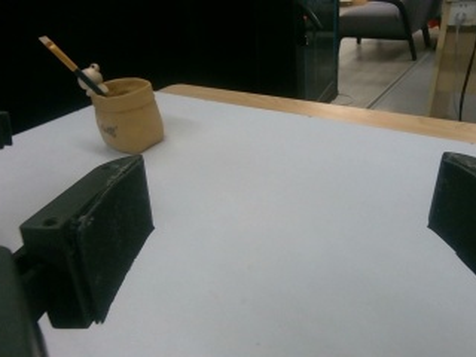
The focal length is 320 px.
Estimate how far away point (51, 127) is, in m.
0.517
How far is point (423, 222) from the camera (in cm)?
26.1
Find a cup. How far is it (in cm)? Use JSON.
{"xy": [128, 118], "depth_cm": 38.6}
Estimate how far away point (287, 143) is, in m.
0.397
